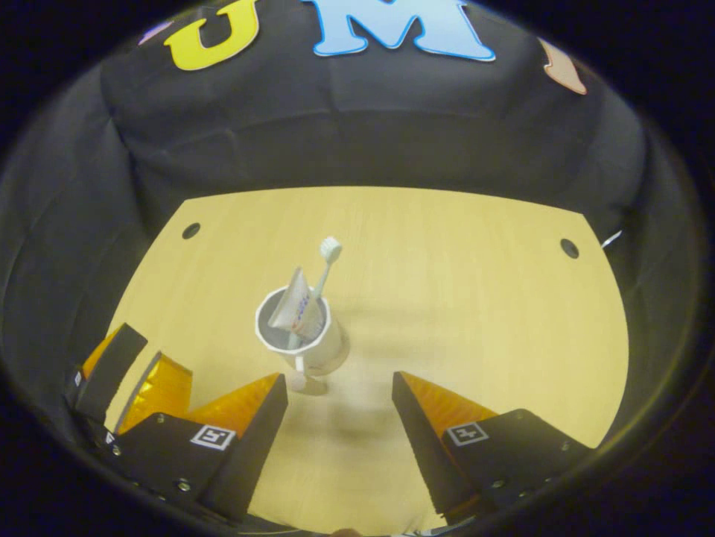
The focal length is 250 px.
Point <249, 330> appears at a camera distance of 699 millimetres.
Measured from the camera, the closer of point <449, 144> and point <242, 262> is point <449, 144>.
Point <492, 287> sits 652 millimetres from the camera.
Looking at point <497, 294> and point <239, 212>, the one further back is point <239, 212>.
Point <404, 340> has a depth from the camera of 612 millimetres.
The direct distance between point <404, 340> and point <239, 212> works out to 991 millimetres.
